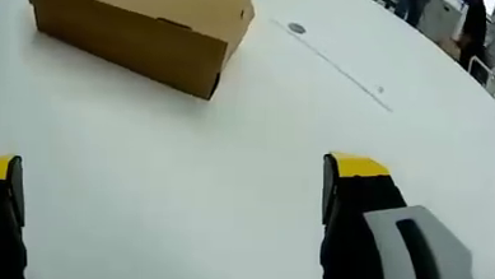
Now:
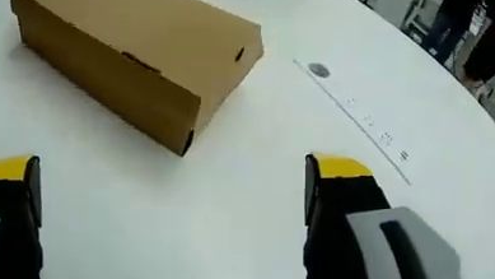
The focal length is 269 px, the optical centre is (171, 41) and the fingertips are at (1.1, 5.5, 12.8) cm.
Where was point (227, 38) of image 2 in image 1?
[228, 3]
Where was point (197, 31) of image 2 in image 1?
out of view
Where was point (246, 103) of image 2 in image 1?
[245, 57]
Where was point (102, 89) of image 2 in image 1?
[126, 56]
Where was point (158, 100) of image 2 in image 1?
[186, 53]
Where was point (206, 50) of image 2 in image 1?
[218, 12]
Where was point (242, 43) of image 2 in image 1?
[241, 6]
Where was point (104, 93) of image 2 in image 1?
[128, 59]
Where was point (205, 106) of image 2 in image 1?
[227, 53]
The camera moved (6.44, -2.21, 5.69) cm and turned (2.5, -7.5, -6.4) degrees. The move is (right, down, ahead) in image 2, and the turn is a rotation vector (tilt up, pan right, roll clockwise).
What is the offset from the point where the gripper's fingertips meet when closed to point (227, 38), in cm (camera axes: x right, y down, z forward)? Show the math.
In image 1: (228, 3)
Lens distortion: small
With the camera's turn undone = (228, 3) rotated by (-2.5, 7.5, 6.4) degrees = (269, 22)
Shift in x = 269 − 227 = 42 px
Pixels from centre = 269 − 171 = 98 px
Depth = (focal length × move right − pixels from centre × move ahead) ÷ shift = (269 × 6.44 − 98 × 5.69) ÷ 42 = (1732.36 − 557.62) ÷ 42 = 1174.74 ÷ 42 = 28.0 cm
Right of the camera = (x − centre x) × depth ÷ focal length = (227 − 171) × 28.0 ÷ 269 = 5.8 cm
Down from the camera = (y − centre y) × depth ÷ focal length = (38 − 41) × 28.0 ÷ 269 = -0.3 cm
Offset = (right, down, depth) − fingertips = (5.8, -0.3, 28.0) − (1.1, 5.5, 12.8) = (4.7, -5.8, 15.2) cm
Between the fingers? no
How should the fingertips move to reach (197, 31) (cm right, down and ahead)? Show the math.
In image 1: out of view, so can't triangulate
Estimated depth ≈ 27.9 cm
Right of the camera = (x − centre x) × depth ÷ focal length = (197 − 171) × 27.9 ÷ 269 = 2.7 cm
Down from the camera = (y − centre y) × depth ÷ focal length = (31 − 41) × 27.9 ÷ 269 = -1.0 cm
Offset = (right, down, depth) − fingertips = (2.7, -1.0, 27.9) − (1.1, 5.5, 12.8) = (1.6, -6.5, 15.1) cm
Between the fingers? no
